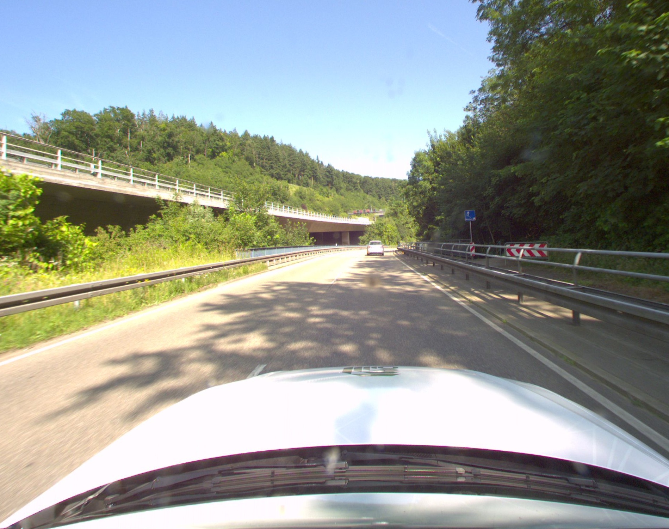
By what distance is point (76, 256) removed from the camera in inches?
452

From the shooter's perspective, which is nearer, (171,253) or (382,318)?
(382,318)

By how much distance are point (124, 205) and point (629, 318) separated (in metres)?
30.4

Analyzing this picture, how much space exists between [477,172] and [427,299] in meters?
18.2

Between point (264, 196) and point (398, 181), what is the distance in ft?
75.2

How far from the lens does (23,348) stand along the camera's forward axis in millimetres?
5512

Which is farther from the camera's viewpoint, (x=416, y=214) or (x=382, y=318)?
(x=416, y=214)

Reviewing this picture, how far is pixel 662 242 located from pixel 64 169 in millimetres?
25715

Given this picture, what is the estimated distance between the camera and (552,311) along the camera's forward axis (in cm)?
617

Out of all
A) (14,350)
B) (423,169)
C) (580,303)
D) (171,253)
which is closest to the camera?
(580,303)

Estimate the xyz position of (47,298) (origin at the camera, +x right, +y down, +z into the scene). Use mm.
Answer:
(-4980, 554, 6580)

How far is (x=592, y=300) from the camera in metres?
4.18

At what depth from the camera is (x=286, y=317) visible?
6926 mm

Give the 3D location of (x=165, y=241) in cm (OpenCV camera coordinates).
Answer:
(-868, -126, 1862)

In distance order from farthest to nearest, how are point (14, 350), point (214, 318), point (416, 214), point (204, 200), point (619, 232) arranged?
point (416, 214) > point (204, 200) > point (619, 232) > point (214, 318) > point (14, 350)

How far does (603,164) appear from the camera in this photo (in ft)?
26.2

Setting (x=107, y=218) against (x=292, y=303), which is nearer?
(x=292, y=303)

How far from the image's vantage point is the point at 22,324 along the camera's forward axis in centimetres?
612

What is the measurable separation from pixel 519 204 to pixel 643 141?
40.1 feet

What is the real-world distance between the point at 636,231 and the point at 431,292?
244 inches

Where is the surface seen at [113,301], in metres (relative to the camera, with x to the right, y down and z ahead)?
(-4.84, 0.77, 8.17)

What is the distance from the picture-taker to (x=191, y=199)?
2562 cm

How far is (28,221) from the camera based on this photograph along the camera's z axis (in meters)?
9.85
